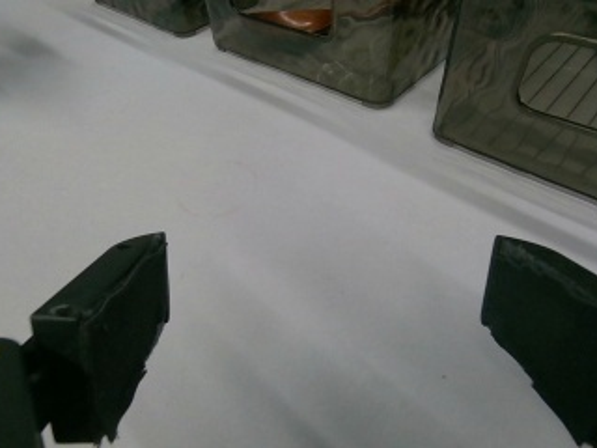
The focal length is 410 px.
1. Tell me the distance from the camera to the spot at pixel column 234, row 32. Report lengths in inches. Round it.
roughly 11 inches
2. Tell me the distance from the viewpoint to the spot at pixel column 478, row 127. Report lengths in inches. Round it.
roughly 7 inches
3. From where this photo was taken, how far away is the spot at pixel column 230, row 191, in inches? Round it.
roughly 8 inches
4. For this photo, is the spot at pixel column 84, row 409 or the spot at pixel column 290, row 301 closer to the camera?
the spot at pixel column 84, row 409
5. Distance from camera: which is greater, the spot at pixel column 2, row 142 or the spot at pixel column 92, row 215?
the spot at pixel column 2, row 142
